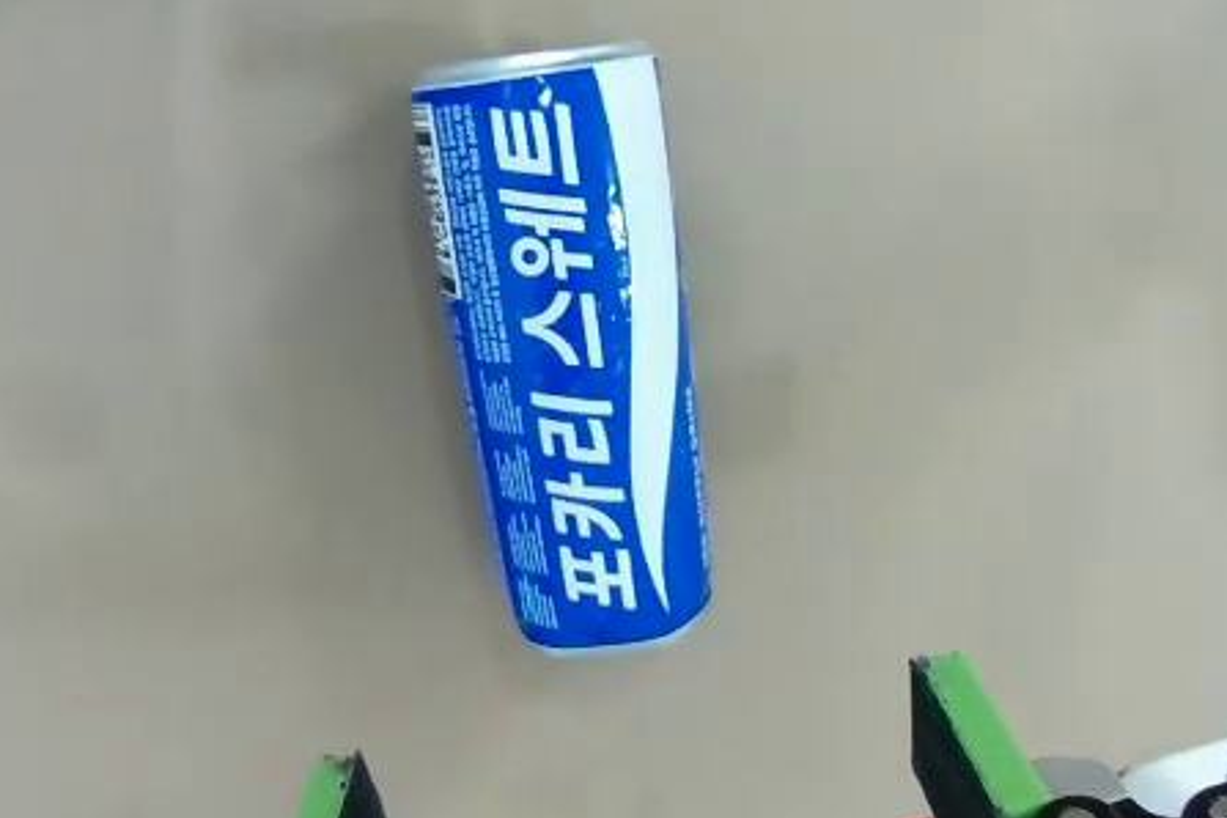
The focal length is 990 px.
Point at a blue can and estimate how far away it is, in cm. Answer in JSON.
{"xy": [542, 146], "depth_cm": 18.3}
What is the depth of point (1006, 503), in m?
0.307
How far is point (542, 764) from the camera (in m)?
0.293
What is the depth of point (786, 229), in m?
0.257
